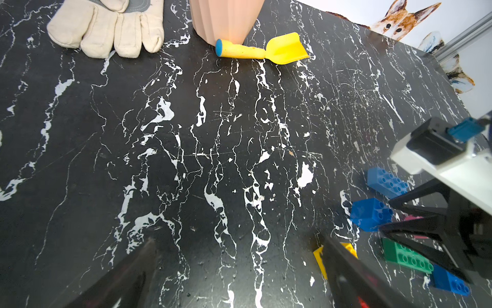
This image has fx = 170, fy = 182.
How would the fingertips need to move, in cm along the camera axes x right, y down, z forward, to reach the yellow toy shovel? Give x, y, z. (9.6, -24.8, 27.0)
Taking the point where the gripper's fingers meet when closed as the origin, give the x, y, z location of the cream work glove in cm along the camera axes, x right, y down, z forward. (-22.3, -21.8, 15.3)
